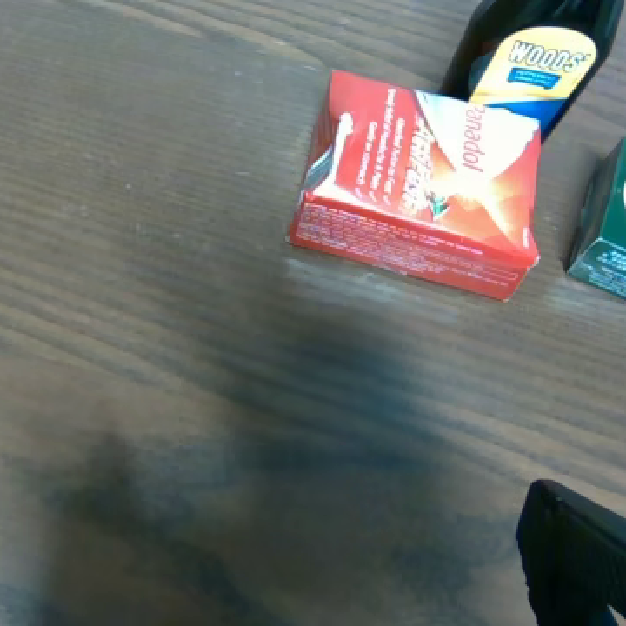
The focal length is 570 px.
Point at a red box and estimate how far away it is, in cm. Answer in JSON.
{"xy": [418, 193], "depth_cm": 19.9}
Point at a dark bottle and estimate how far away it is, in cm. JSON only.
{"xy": [538, 42], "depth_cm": 20.1}
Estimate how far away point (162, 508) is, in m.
0.174
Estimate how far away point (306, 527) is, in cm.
17.4
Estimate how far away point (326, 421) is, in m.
0.191
